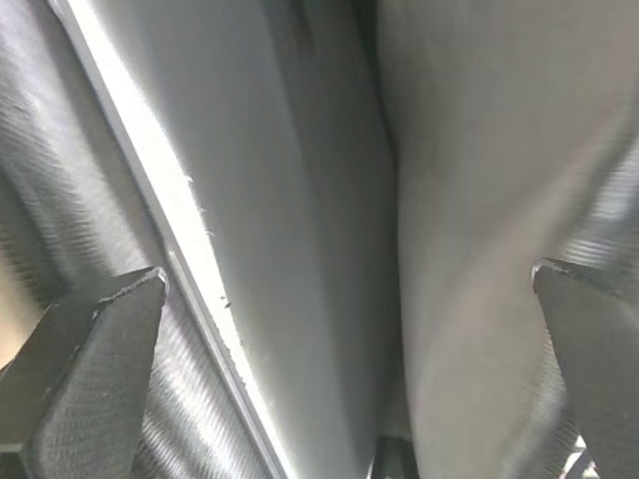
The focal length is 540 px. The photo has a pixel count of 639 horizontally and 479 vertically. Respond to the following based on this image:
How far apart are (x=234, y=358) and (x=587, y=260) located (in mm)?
83

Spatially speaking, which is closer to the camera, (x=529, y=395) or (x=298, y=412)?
(x=529, y=395)

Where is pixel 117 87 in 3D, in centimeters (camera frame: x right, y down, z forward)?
(-3.7, -2.8, 9.9)

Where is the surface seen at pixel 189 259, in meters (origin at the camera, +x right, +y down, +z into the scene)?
(-0.029, 0.004, 0.120)

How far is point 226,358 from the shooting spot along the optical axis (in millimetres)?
131

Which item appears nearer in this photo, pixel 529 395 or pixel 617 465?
pixel 617 465

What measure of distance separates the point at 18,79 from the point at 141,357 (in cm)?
4.9

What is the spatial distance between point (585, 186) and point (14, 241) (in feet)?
0.343

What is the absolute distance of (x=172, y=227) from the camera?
114mm

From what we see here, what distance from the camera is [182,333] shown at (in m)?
0.117

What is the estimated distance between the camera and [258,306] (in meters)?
0.151

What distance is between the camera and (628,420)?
78mm

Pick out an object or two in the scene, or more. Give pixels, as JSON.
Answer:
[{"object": "laptop", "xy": [274, 176]}]

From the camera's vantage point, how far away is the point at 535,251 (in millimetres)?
113

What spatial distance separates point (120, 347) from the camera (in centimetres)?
8.1

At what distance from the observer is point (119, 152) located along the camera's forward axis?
96mm

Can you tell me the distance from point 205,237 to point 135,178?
0.029 metres
